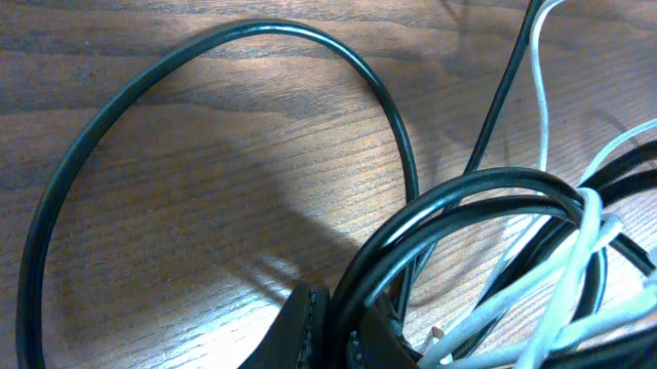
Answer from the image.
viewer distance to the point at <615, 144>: 9 inches
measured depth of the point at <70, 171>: 4 inches
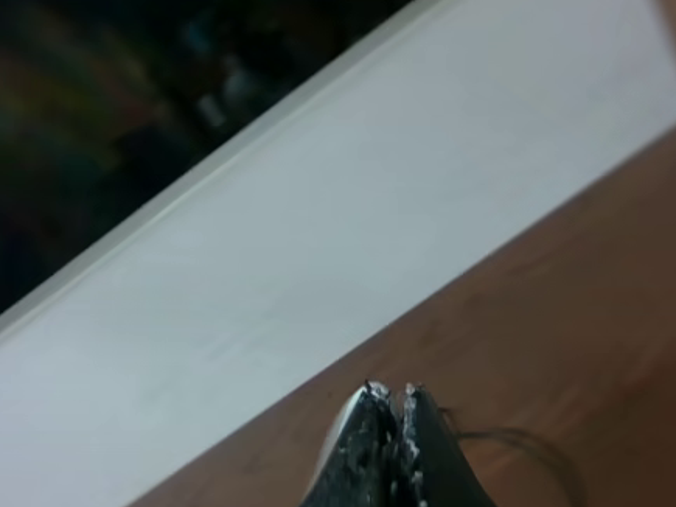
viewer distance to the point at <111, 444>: 34 inches
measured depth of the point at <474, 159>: 29 inches
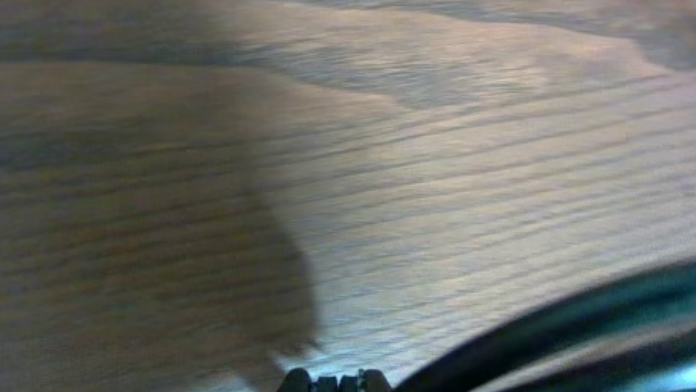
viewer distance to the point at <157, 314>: 4 inches
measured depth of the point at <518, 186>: 5 inches
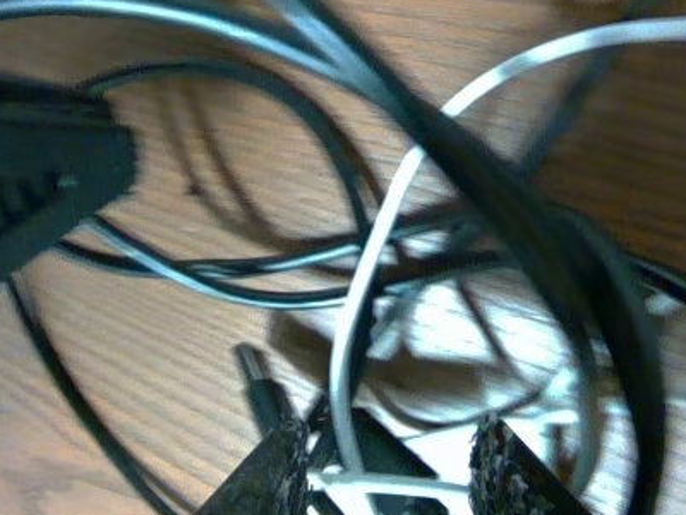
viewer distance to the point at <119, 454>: 8 inches
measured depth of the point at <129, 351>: 7 inches
